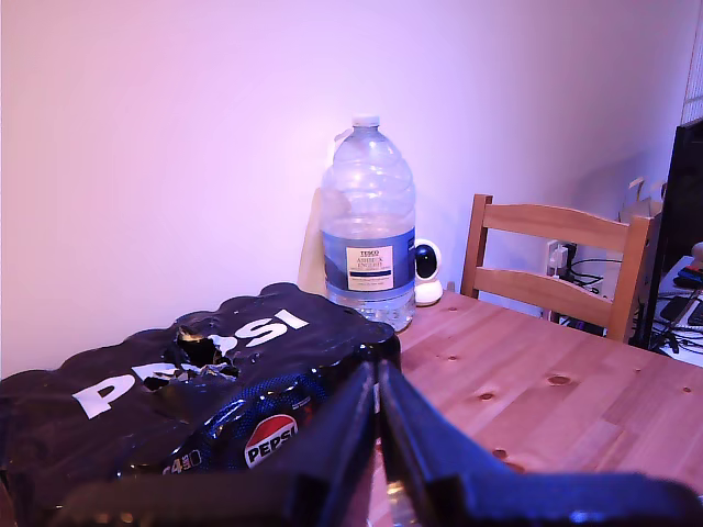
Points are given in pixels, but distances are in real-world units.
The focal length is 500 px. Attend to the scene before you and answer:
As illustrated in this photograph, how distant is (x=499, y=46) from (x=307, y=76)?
51.1 cm

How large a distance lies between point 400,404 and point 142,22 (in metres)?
0.615

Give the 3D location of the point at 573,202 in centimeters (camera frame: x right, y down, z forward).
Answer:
(63.8, -19.9, 148.2)

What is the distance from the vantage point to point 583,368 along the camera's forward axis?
2.312 ft

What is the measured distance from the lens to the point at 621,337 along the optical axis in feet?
2.744

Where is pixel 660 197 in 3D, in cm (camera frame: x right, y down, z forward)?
(100.6, -24.2, 166.7)

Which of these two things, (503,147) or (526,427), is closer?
(526,427)

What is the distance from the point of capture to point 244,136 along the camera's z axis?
69.3 centimetres

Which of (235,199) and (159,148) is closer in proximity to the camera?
(159,148)

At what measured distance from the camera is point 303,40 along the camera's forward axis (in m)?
0.721

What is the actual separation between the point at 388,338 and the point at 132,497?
0.524 m

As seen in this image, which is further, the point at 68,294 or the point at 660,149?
the point at 660,149

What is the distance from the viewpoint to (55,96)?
529mm

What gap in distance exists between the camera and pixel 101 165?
1.893 feet

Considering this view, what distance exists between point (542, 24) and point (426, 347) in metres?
0.821

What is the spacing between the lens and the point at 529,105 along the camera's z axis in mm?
1183

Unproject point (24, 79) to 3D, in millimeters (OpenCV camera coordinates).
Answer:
(-341, -194, 507)

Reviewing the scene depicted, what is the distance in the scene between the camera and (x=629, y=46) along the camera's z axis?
4.841 feet

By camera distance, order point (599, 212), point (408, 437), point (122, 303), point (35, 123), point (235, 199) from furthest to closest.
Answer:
point (599, 212)
point (235, 199)
point (122, 303)
point (35, 123)
point (408, 437)

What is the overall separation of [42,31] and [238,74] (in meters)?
0.229

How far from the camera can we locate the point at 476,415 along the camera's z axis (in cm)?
61.9

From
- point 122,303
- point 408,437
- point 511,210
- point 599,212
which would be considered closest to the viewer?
point 408,437

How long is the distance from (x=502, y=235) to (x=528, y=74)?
1.274 feet
